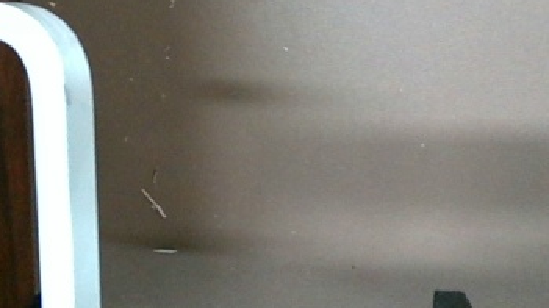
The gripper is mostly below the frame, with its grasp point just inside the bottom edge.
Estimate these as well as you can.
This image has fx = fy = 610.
[request] Give the horizontal offset in the image from the fingertips to the white bar handle at pixel 66,213. (Unit: cm) Answer in a sentence.
[reply] Seen from the wrist camera, the white bar handle at pixel 66,213 is offset from the fingertips by 3.5 cm left.
[request] camera image wise should i go up or down to be aiming at the white bar handle at pixel 66,213
Answer in a sentence.
[reply] In the gripper's camera frame, the direction toward the white bar handle at pixel 66,213 is up.
